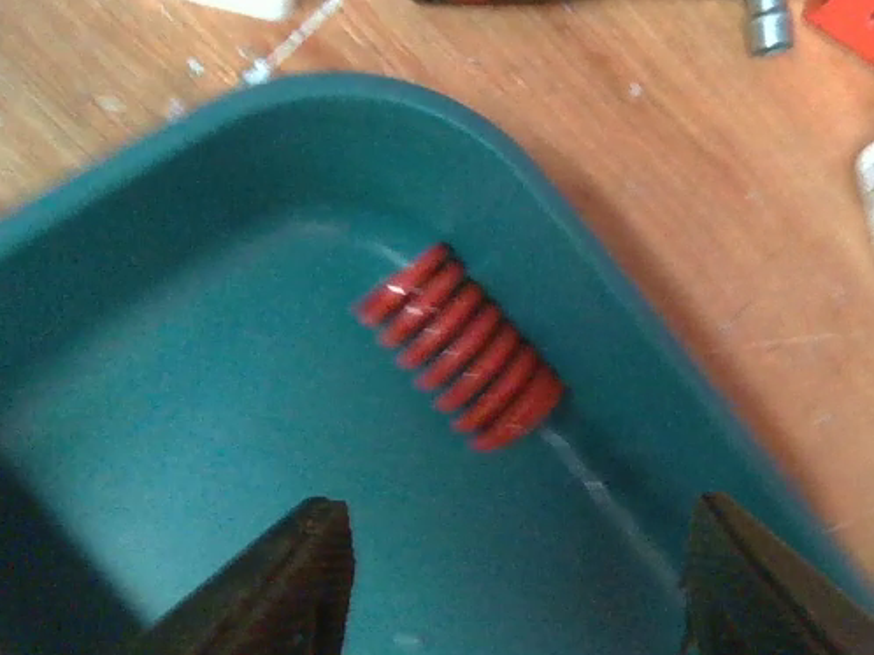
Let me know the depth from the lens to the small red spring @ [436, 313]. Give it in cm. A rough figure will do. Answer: Approx. 17 cm
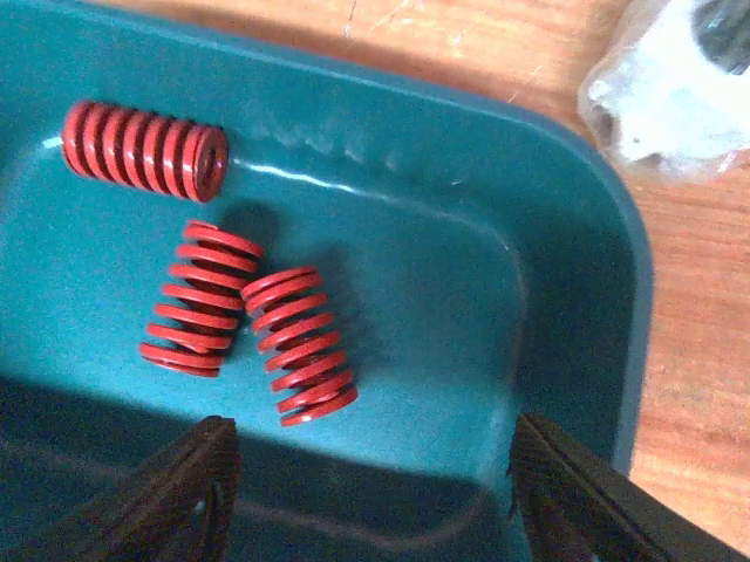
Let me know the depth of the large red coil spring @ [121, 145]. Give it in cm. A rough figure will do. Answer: Approx. 16 cm
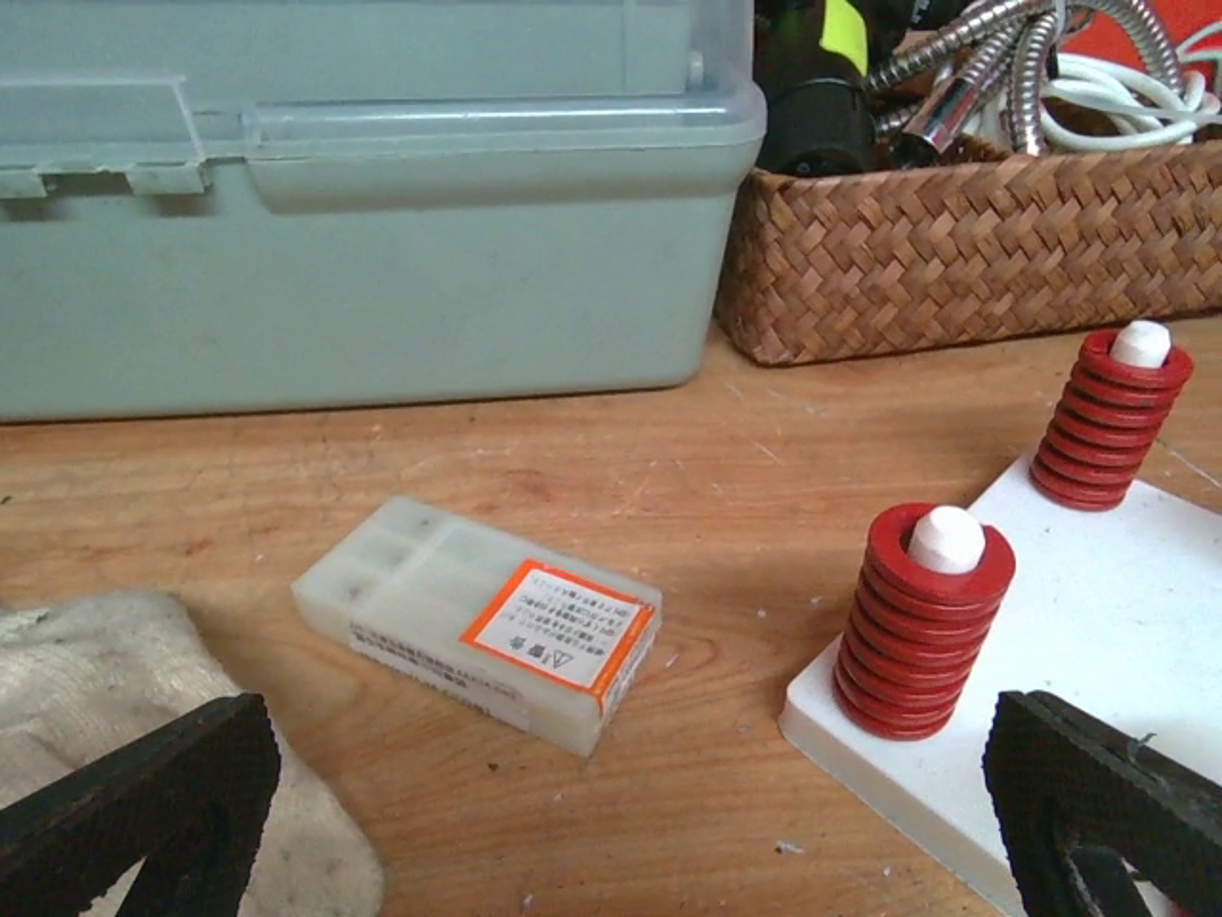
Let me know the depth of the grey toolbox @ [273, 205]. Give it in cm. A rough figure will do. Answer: Approx. 24 cm
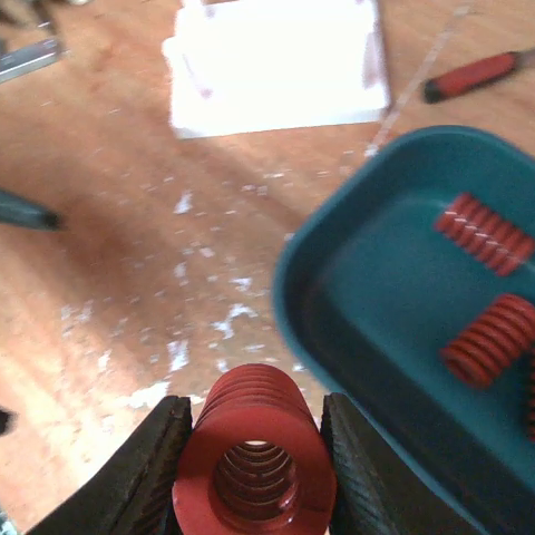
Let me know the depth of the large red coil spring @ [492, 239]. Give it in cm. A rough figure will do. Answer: Approx. 25 cm
